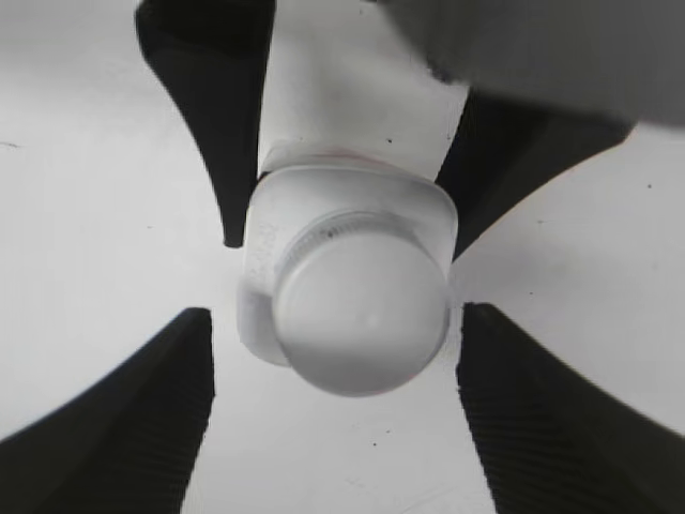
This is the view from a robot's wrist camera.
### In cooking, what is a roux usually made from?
Flour and fat

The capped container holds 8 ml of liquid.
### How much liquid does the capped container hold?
8 ml

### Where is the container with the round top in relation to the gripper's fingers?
Between the fingers

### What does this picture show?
A white container with a round cap is seen from above, between dark gripper fingers, against a pale surface with a few small specks.

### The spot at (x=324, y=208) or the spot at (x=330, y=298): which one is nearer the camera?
spot at (x=330, y=298)

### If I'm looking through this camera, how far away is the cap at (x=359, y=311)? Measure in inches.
4.6

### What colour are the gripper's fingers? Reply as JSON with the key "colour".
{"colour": "black"}

